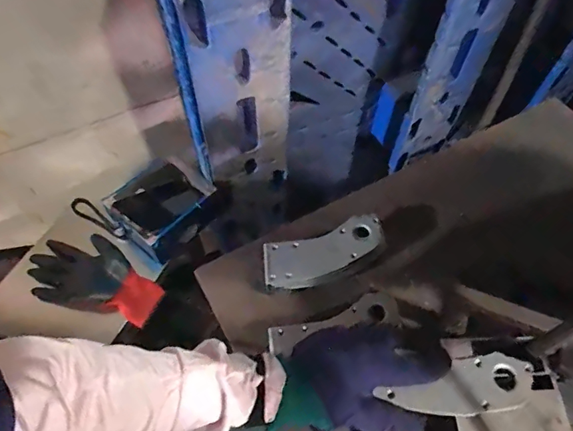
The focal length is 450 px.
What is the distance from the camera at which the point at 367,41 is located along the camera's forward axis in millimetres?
849

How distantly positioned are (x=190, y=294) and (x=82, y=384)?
406 mm

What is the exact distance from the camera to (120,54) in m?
0.72

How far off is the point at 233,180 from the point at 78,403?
1.735 ft

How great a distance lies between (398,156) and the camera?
3.333 feet

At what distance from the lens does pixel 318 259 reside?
63.5cm

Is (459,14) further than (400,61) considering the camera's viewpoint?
No

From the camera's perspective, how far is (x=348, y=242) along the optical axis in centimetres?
64.8

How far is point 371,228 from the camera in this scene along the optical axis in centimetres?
65.3

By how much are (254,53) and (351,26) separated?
291 millimetres

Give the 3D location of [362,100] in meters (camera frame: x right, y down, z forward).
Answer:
(0.168, -0.252, 0.980)

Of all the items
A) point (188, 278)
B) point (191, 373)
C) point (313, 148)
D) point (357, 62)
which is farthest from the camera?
point (313, 148)

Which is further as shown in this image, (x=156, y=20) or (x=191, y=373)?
(x=156, y=20)

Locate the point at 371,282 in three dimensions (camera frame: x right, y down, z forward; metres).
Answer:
(0.129, 0.102, 0.686)

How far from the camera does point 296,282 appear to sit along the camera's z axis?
2.060 ft

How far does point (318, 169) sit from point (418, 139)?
0.840 ft

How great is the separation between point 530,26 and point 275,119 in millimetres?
497

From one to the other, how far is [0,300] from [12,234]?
173 mm

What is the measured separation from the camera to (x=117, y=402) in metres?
0.36

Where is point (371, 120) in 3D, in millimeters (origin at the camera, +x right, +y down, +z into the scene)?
(199, -222, 1037)

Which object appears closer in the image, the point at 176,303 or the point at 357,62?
the point at 176,303

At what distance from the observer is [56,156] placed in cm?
82.6

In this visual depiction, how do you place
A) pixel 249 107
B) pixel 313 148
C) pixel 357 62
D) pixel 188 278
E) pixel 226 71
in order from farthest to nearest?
pixel 313 148
pixel 357 62
pixel 188 278
pixel 249 107
pixel 226 71
